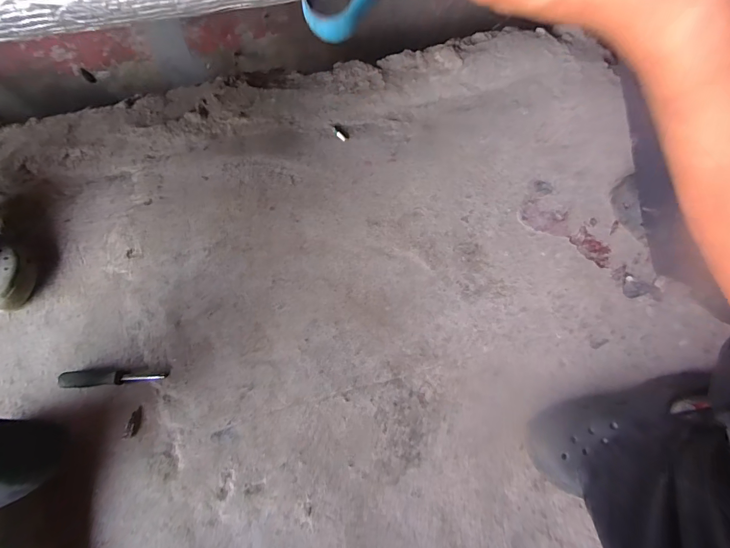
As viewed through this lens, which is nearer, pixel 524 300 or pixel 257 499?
pixel 257 499

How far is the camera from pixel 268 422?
19.71 inches

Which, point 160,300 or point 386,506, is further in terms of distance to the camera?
point 160,300

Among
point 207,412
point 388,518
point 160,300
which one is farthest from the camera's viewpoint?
point 160,300

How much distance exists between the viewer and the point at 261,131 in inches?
26.41

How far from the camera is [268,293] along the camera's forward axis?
0.569m

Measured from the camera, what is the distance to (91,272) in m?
0.591

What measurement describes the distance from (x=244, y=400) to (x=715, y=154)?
536 mm

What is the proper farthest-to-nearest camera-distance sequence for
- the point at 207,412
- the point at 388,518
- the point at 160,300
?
the point at 160,300 → the point at 207,412 → the point at 388,518

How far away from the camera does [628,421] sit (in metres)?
0.421

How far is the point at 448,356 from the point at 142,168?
2.082ft

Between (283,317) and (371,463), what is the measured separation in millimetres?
243

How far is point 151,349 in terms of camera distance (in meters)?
0.544

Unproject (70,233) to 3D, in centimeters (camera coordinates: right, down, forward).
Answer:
(-51.3, -7.1, 62.1)

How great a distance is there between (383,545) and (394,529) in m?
0.024

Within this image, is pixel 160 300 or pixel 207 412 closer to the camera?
pixel 207 412

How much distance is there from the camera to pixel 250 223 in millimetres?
611

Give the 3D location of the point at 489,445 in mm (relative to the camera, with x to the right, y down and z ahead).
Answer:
(169, 233, 484)

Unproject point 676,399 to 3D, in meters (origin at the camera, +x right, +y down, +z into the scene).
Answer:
(0.369, 0.149, 0.422)

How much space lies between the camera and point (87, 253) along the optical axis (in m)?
0.606

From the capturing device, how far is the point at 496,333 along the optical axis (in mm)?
532

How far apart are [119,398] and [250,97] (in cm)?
55.2

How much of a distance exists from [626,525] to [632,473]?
2.99 inches
